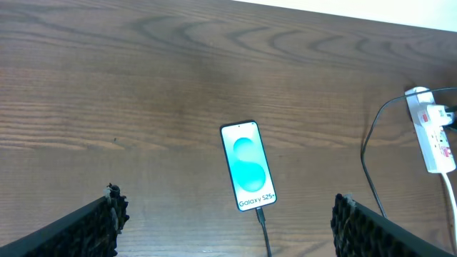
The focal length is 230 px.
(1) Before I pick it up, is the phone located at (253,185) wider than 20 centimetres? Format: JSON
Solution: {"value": false}
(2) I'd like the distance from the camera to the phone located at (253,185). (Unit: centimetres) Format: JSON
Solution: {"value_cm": 41.8}
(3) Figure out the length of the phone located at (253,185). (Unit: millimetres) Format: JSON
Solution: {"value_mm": 160}
